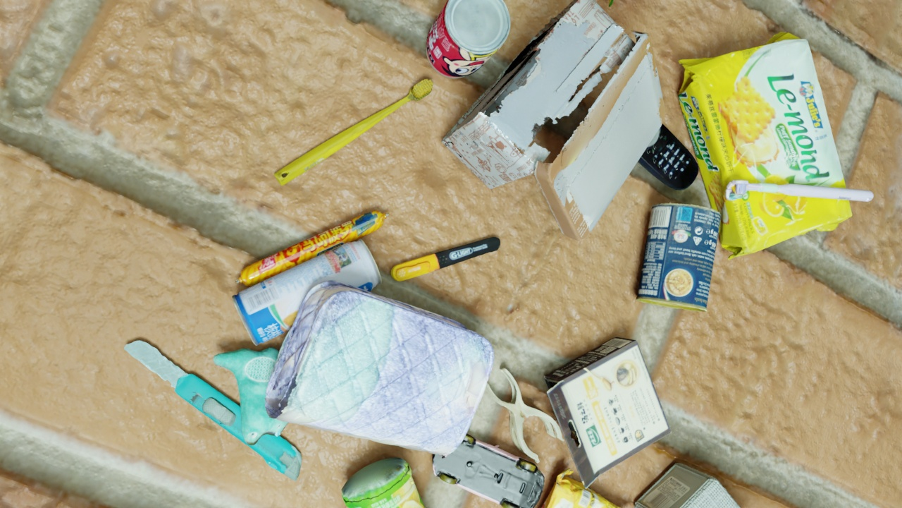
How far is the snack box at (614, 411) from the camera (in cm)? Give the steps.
Edge pixels: (584, 353), (626, 458)
Actual span ≈ 12.3 cm
Apparent span = √((626 − 584)² + (458 − 353)²) = 113 px
Focal length ≈ 650 px
Depth = focal length × actual span ÷ apparent span = 650 × 12.3 ÷ 113 = 70.8 cm
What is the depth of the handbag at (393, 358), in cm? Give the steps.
Edge pixels: (282, 343), (479, 404)
Actual span ≈ 19.5 cm
Apparent span = √((479 − 282)² + (404 − 343)²) = 206 px
Depth = focal length × actual span ÷ apparent span = 650 × 19.5 ÷ 206 = 61.5 cm
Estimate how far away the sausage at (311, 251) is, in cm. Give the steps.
Edge pixels: (238, 280), (386, 215)
Actual span ≈ 16.1 cm
Apparent span = √((386 − 238)² + (280 − 215)²) = 162 px
Depth = focal length × actual span ÷ apparent span = 650 × 16.1 ÷ 162 = 64.6 cm
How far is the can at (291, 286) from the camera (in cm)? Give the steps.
Edge pixels: (243, 321), (373, 258)
Actual span ≈ 14.0 cm
Apparent span = √((373 − 243)² + (321 − 258)²) = 144 px
Depth = focal length × actual span ÷ apparent span = 650 × 14.0 ÷ 144 = 63.2 cm
